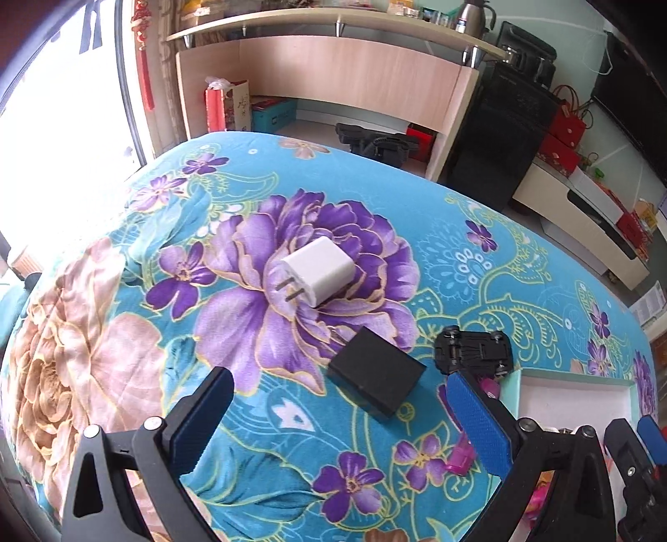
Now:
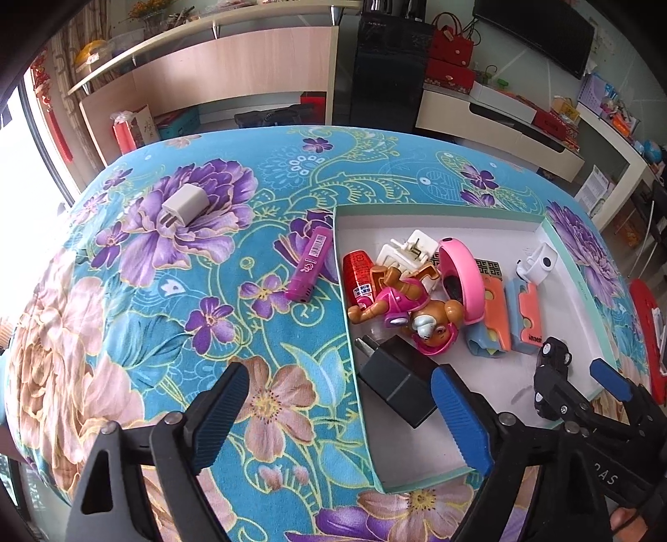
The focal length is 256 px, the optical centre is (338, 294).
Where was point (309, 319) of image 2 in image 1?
[458, 493]
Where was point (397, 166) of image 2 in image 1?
[551, 298]
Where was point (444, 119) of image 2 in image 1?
[541, 198]
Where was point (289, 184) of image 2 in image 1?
[458, 294]
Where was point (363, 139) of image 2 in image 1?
[522, 245]
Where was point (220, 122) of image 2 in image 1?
[316, 124]
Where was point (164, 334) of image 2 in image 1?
[275, 482]
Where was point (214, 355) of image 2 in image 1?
[350, 525]
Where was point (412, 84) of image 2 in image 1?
[523, 153]
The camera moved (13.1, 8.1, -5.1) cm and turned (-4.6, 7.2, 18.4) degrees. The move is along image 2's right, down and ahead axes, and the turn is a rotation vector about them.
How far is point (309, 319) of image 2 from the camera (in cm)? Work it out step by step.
Same point in image 1: (458, 493)
Lens distortion: too large to triangulate
Depth by eye ≈ 19.9 cm
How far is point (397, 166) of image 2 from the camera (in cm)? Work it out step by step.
Same point in image 1: (551, 298)
Lens distortion: too large to triangulate
Depth by eye ≈ 30.8 cm
